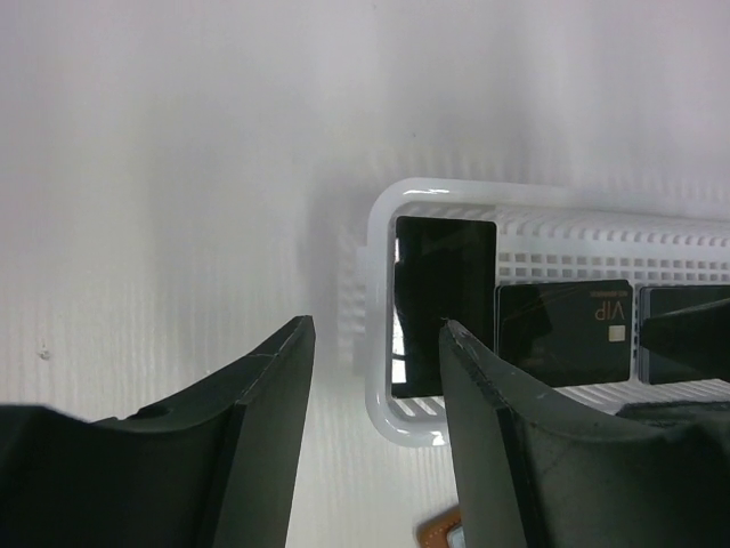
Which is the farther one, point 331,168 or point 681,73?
point 681,73

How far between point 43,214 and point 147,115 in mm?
57

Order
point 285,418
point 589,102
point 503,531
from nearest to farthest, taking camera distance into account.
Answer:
point 503,531 → point 285,418 → point 589,102

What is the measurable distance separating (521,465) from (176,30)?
0.213m

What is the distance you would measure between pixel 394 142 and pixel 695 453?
0.653 ft

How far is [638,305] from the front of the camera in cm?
24.9

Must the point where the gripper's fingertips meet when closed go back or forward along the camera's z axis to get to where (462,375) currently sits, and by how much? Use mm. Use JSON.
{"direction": "back", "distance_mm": 40}

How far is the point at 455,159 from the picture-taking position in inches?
8.88

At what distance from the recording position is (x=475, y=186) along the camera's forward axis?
0.228 metres

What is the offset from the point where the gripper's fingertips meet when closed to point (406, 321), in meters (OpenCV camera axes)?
(0.016, 0.003, 0.063)

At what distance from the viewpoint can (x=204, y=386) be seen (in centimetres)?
8.8

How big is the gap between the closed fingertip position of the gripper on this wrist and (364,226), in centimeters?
7.6

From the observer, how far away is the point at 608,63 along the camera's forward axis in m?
0.252

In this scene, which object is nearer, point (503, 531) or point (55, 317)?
point (503, 531)

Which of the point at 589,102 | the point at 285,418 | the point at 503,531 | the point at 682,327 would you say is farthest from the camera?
the point at 589,102

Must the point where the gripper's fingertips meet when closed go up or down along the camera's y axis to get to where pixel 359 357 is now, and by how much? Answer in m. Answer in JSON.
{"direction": "down", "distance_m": 0.020}

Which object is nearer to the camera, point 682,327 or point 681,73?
point 682,327

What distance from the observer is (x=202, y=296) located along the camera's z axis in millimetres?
192

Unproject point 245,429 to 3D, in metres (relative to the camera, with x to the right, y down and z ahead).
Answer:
(-0.021, 0.027, 0.076)

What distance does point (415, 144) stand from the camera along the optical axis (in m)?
0.220

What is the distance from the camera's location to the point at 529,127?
0.779 ft

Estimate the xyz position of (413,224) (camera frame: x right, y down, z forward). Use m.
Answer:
(0.020, -0.024, 0.215)

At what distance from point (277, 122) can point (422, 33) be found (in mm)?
88

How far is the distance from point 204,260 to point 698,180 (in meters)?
0.286

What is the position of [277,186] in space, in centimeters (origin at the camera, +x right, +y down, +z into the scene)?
(-4.2, -4.0, 20.2)

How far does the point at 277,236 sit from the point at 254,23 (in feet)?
0.320

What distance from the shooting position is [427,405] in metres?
0.218
